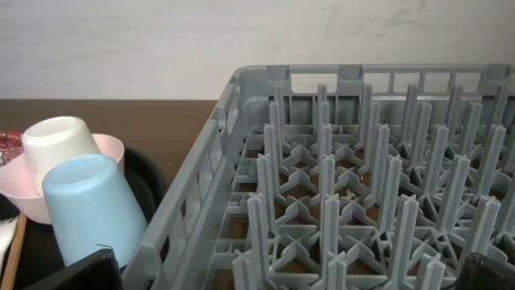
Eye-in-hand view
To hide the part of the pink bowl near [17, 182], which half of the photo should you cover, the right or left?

left

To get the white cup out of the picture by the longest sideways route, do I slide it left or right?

right

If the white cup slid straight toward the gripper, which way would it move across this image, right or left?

right

